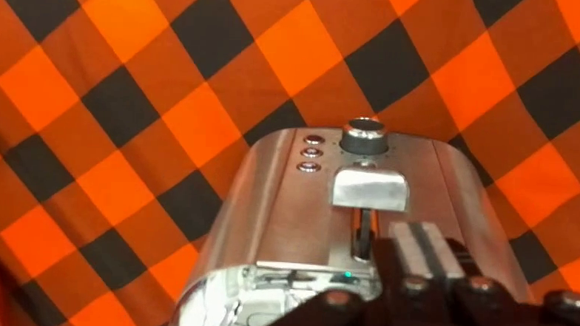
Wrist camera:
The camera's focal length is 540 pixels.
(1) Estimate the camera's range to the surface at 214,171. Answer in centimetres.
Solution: 36.3
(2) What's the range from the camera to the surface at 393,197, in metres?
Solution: 0.202
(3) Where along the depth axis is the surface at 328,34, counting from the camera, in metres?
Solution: 0.327
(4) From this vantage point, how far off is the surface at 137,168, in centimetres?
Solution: 37.1
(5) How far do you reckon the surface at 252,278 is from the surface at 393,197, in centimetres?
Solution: 6.1
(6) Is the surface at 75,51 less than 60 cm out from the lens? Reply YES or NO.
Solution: YES
